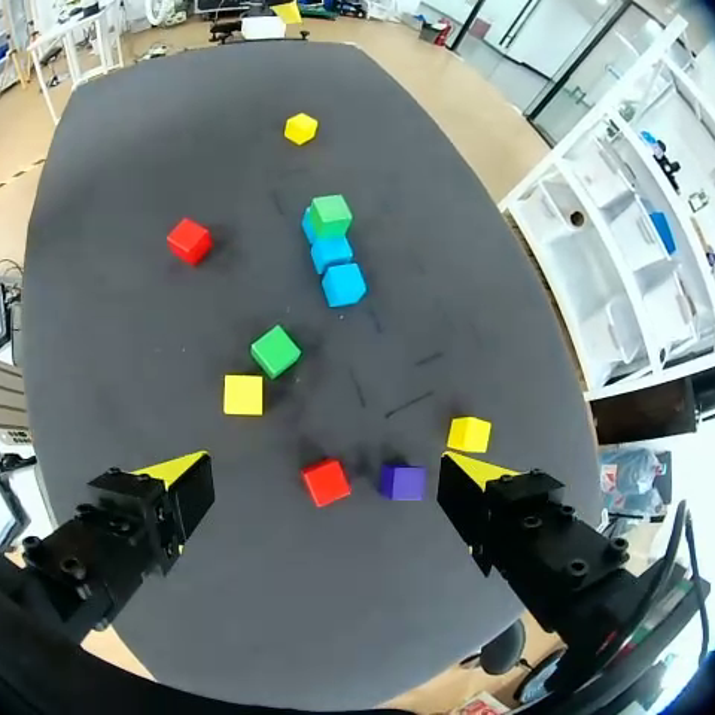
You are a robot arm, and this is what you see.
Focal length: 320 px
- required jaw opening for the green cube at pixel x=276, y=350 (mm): 33
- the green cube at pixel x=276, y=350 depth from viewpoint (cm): 25.3
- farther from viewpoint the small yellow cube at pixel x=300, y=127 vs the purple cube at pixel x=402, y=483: small yellow cube
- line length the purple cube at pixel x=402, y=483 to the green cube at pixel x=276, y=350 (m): 0.155
